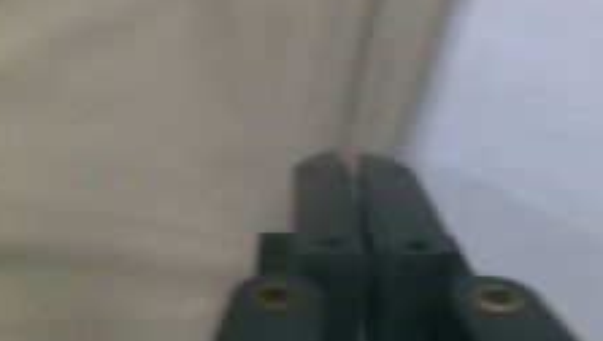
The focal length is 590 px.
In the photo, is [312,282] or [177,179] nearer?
[312,282]

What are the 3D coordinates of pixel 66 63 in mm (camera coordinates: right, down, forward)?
(-50, -23, 124)

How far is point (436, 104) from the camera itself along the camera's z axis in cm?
12.2

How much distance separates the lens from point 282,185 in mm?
102

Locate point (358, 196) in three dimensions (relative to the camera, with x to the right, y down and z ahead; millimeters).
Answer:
(9, 4, 93)

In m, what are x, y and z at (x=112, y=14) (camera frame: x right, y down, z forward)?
(-0.042, -0.035, 0.130)

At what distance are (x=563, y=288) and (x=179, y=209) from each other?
0.071 metres

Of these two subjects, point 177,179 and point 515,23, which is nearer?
point 177,179

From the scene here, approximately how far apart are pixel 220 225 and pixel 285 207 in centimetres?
1.1

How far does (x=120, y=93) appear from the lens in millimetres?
117

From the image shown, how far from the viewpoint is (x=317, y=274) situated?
0.074 m

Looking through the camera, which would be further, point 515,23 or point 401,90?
point 515,23

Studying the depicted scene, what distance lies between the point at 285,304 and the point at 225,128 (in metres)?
0.050

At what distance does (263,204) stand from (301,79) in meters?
0.027

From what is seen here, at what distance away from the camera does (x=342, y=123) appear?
0.352 ft

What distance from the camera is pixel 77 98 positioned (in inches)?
4.67

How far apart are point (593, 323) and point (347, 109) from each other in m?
0.059

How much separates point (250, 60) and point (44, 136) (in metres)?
0.043

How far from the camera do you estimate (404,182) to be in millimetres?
91

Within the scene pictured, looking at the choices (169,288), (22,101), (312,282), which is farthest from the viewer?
(22,101)

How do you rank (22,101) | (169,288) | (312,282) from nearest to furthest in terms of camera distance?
(312,282) → (169,288) → (22,101)

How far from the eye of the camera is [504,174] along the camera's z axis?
0.119m

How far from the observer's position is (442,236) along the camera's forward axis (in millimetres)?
77
